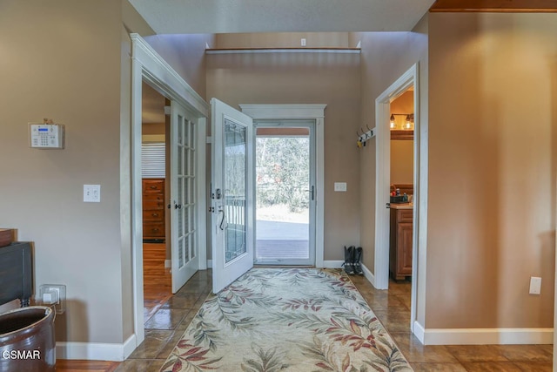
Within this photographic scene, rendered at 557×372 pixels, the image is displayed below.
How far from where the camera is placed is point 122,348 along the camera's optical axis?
5.93 ft

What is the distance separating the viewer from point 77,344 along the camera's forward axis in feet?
5.96

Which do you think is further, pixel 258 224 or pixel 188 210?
pixel 258 224

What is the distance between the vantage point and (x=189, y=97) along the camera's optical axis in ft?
9.80

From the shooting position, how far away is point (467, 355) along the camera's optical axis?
6.10 feet

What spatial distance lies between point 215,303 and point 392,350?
1.62 m

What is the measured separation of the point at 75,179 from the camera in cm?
181

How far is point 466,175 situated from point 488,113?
0.47 metres

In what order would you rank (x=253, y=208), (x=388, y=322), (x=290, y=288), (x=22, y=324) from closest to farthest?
(x=22, y=324), (x=388, y=322), (x=290, y=288), (x=253, y=208)

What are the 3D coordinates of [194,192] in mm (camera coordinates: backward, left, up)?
(-3494, 1098, -80)

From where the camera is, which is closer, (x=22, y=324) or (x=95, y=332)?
(x=22, y=324)

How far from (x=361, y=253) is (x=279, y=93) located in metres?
2.45

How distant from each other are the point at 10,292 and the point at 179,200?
1561mm

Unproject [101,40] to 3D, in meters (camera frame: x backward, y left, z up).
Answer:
(-1.77, 1.17, 0.96)

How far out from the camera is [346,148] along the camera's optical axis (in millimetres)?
3713

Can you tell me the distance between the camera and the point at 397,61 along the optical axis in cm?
249

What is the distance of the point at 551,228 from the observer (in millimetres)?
1969

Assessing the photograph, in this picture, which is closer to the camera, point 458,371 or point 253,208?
point 458,371

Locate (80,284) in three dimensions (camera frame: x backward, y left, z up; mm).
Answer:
(-1814, 1344, -667)

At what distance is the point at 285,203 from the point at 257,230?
0.57m

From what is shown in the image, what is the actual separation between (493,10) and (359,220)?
99.6 inches

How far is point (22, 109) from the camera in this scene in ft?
5.86

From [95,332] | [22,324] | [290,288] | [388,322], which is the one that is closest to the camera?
[22,324]
